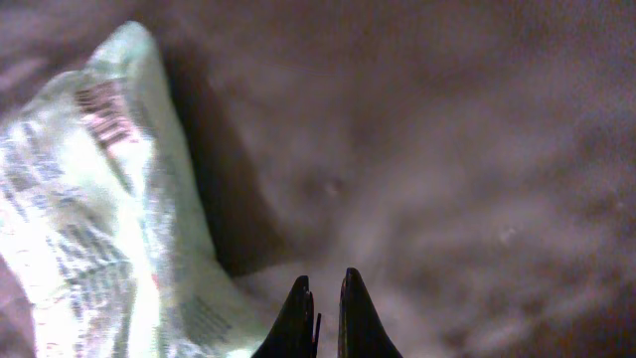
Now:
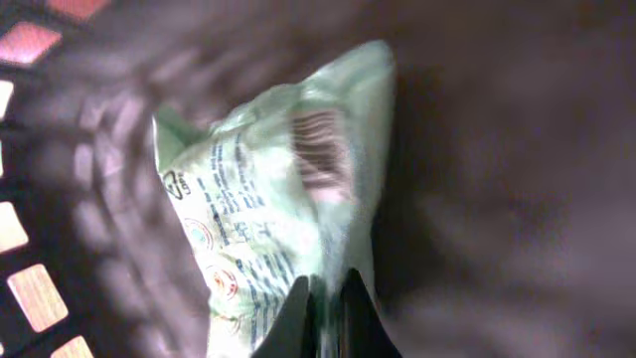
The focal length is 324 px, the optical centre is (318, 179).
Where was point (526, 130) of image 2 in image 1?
[337, 124]
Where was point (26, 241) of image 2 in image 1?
out of view
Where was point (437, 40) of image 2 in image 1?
[263, 53]
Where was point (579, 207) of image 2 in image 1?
[382, 181]
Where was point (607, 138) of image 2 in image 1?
[392, 128]
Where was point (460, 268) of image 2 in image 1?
[304, 241]
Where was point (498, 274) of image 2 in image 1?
[333, 243]
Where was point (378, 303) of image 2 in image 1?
[240, 284]
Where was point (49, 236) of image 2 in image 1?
out of view
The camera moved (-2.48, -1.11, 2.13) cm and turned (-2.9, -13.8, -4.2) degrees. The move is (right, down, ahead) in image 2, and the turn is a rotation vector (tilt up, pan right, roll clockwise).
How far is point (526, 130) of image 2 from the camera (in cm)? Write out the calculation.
Same point in image 1: (337, 124)
Lens distortion: small
Corrected for the turn = (337, 124) rotated by (2.9, 13.8, 4.2) degrees = (424, 109)
Parallax in x = 424 - 526 = -102 px
Pixels from centre = 424 - 318 = 106 px
Depth = (focal length · move right - pixels from centre · move ahead) / parallax = (324 · (-2.48) - 106 · 2.13) / (-102) = (-803.52 - 225.78) / (-102) = -1029.3 / (-102) = 10.1 cm
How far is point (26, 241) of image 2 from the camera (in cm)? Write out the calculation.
Same point in image 1: out of view, so can't triangulate
Estimated depth ≈ 13.5 cm
